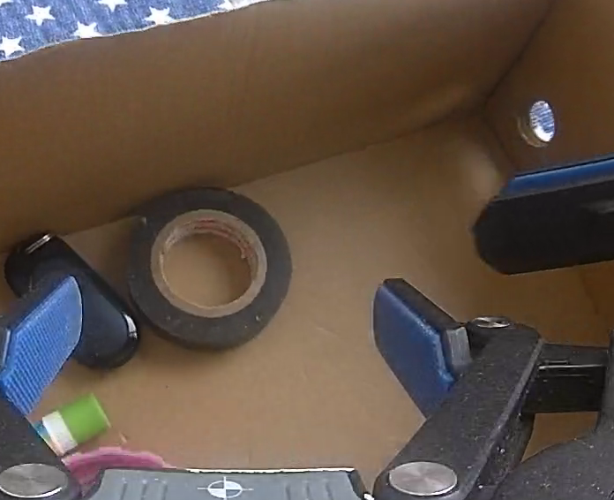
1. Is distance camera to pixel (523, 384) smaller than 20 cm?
Yes.
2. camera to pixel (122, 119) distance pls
22.1 cm.
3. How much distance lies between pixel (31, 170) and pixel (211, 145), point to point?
7.3 cm.
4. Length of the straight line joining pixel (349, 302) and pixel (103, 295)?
10.4 cm.
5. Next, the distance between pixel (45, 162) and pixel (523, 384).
18.9 cm.
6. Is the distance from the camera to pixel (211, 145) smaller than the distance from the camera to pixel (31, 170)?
No.
